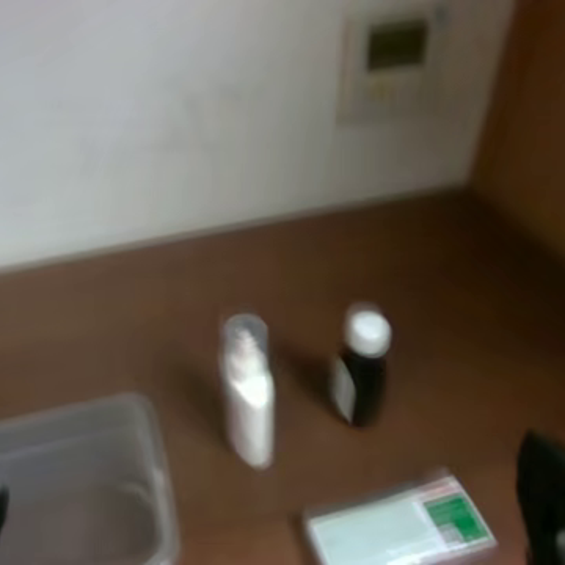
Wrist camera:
Seen from the camera, does reaching the white cap @ x=366, y=331 from its right put the hand between the white bottle @ x=247, y=382 and the white cap @ x=366, y=331?
no

If the image is given a quarter turn counterclockwise, would the white cap @ x=366, y=331 end up below or above the white bottle @ x=247, y=382?
above

